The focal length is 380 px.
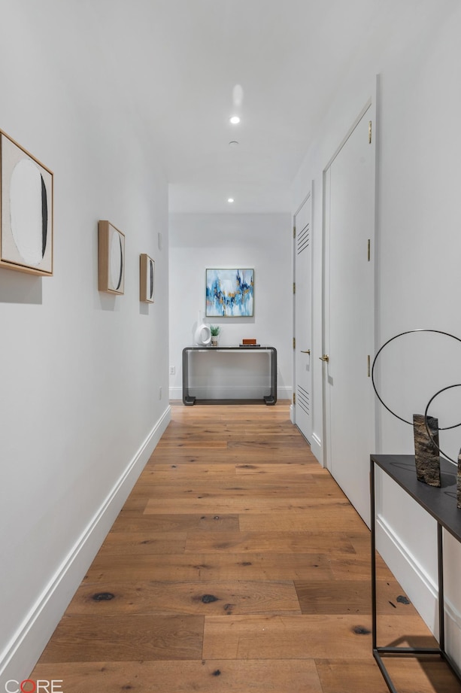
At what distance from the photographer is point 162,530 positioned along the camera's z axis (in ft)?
6.66

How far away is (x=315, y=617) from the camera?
56.1 inches

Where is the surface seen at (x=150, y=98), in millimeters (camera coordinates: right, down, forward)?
(-519, -1613, 2492)

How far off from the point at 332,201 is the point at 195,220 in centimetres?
314

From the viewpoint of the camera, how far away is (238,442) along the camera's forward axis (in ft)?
11.7

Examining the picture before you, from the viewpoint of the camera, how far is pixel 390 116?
165 cm

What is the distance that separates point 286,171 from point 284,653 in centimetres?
369

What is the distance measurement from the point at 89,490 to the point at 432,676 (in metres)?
1.45

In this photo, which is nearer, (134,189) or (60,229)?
(60,229)

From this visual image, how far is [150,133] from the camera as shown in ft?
9.70

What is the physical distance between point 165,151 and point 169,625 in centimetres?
330

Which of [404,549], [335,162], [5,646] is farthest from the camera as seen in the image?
[335,162]

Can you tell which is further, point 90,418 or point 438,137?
point 90,418

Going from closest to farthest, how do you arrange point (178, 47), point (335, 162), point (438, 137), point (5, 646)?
1. point (5, 646)
2. point (438, 137)
3. point (178, 47)
4. point (335, 162)

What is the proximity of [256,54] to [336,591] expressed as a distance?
2.64 metres

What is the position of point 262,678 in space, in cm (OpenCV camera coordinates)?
(10, 102, 118)

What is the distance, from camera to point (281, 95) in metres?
2.45

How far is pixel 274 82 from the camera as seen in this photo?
2312 mm

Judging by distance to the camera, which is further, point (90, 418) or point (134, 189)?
point (134, 189)

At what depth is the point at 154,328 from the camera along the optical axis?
3366mm

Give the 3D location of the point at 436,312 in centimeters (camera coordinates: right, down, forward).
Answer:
(71, -12, 132)

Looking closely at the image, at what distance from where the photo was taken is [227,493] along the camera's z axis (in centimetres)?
248

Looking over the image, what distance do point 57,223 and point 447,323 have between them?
4.69 ft
